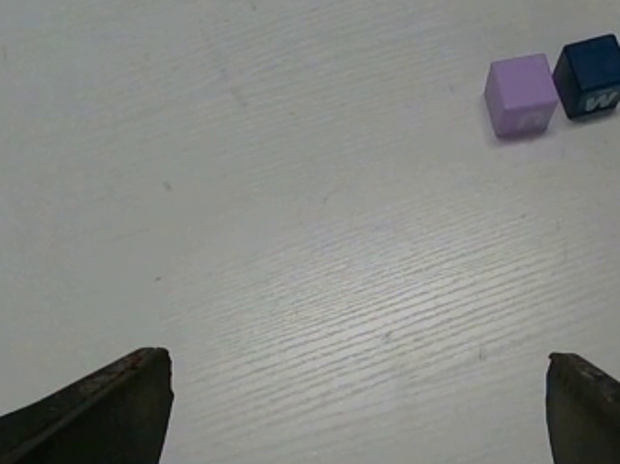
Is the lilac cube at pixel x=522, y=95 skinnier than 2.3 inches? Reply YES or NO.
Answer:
YES
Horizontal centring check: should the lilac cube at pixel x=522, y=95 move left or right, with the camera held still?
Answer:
left
